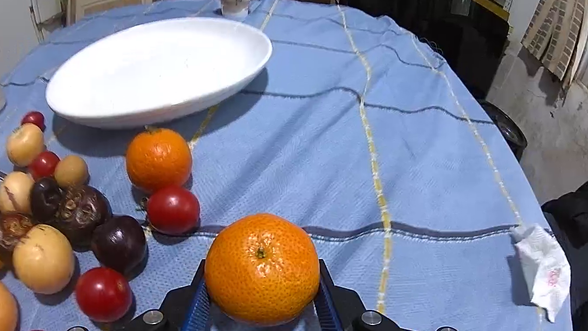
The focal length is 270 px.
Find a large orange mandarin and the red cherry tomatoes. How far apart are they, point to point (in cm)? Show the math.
Large orange mandarin: pixel (262, 269), depth ≈ 9.2 cm
Red cherry tomatoes: pixel (173, 209), depth ≈ 14.4 cm
Difference in the image plane ≈ 5.3 cm
Depth difference = 14.4 - 9.2 = 5.2 cm
Straight-line distance = sqrt(difference in the image plane^2 + depth difference^2) = sqrt(5.3^2 + 5.2^2) = 7.4 cm
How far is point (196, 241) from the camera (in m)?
0.155
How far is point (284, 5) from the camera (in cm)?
50.1
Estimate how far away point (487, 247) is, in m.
0.156
